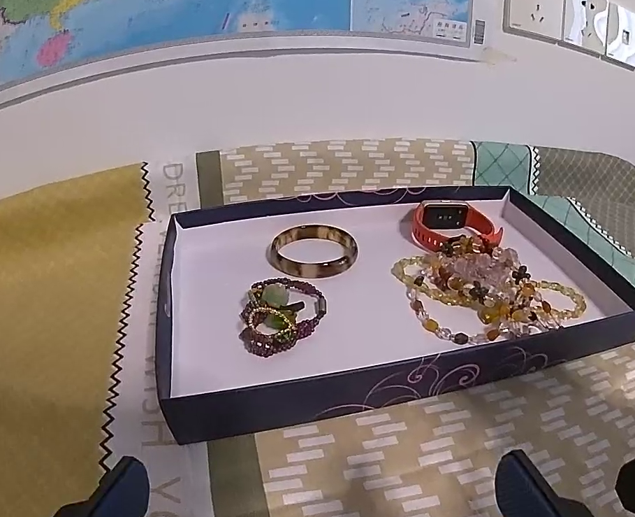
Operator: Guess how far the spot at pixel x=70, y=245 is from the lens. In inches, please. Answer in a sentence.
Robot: In this image, the depth of the spot at pixel x=70, y=245 is roughly 14 inches.
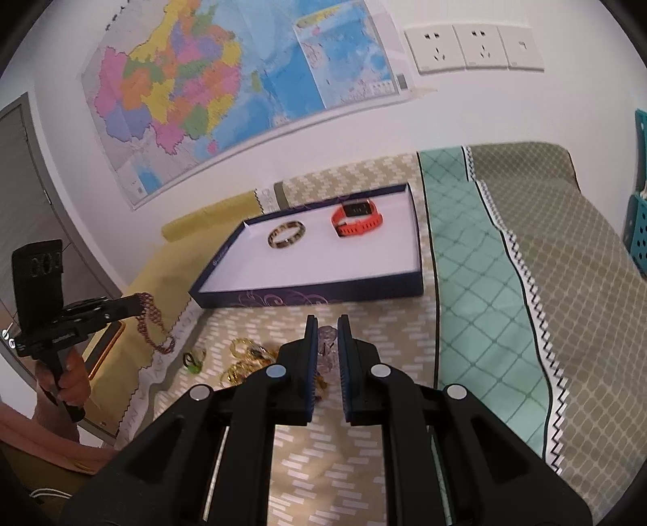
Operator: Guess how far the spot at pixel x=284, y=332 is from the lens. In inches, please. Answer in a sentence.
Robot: In this image, the depth of the spot at pixel x=284, y=332 is roughly 10 inches.
